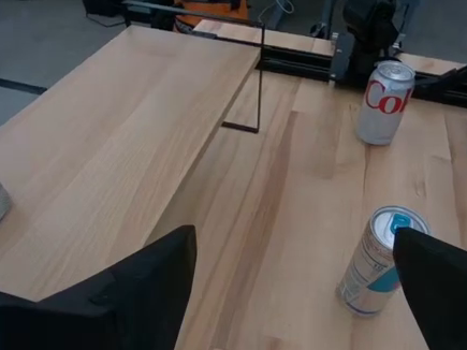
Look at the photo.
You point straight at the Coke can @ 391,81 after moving 6 inches right and 1 inch up.
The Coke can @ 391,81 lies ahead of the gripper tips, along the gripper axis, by 16 inches.
